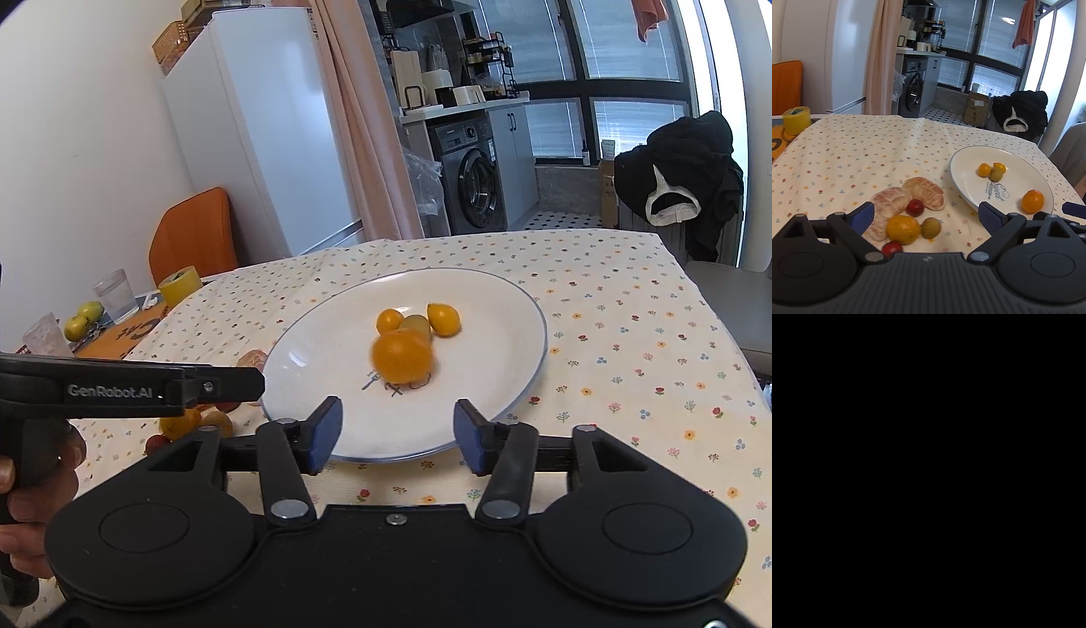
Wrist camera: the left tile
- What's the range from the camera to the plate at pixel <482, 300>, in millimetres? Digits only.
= 290
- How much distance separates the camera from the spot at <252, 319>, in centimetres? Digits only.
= 43.0
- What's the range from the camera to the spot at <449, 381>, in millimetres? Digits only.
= 250
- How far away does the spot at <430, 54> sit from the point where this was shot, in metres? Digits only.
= 2.078
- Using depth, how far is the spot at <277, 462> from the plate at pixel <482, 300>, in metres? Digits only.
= 0.243
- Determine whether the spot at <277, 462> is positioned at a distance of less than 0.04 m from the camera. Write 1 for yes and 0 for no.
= 0
